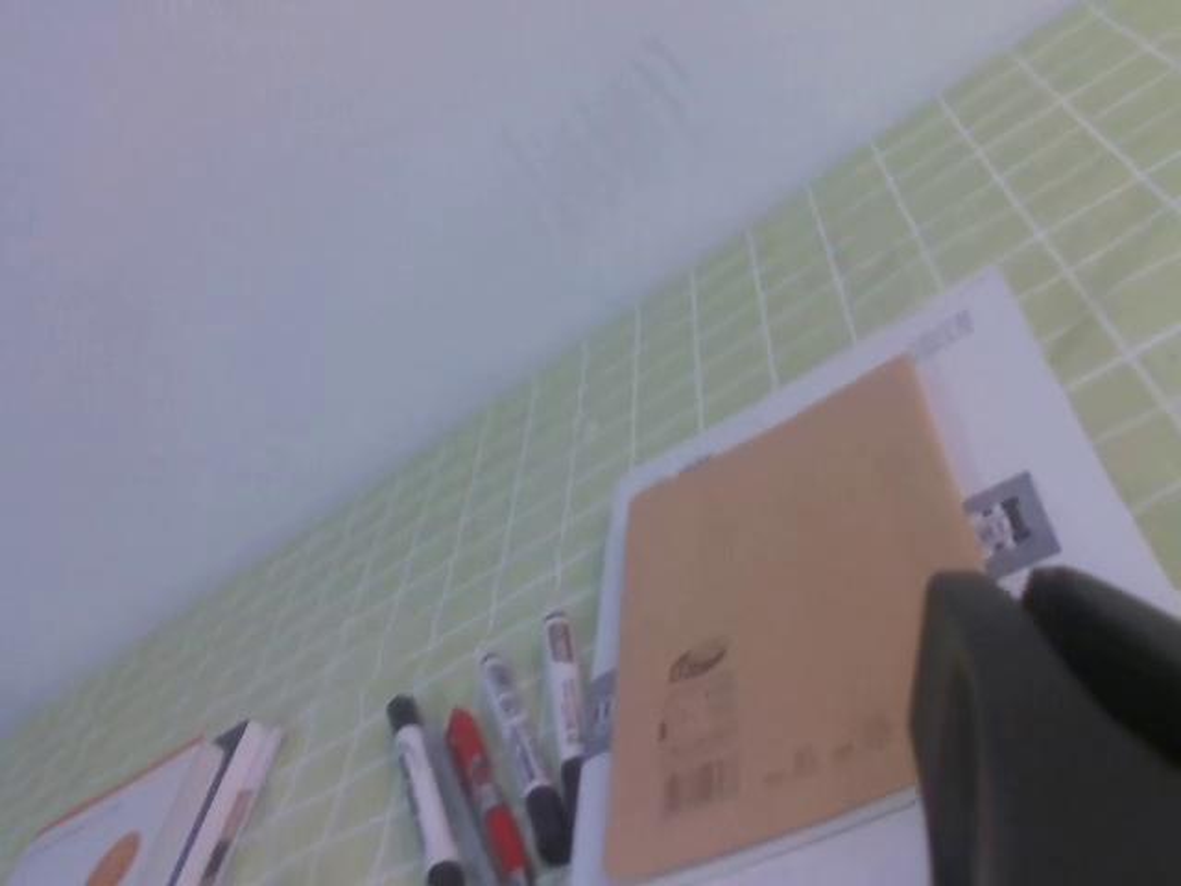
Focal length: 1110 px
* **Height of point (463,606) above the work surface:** 0.0in.
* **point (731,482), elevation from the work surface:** 1.1in.
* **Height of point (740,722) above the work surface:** 1.1in.
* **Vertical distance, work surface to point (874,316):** 0.0in.
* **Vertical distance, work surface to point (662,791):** 1.2in.
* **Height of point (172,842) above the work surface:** 0.8in.
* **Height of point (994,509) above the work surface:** 0.9in.
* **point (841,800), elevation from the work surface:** 1.0in.
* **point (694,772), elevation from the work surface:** 1.2in.
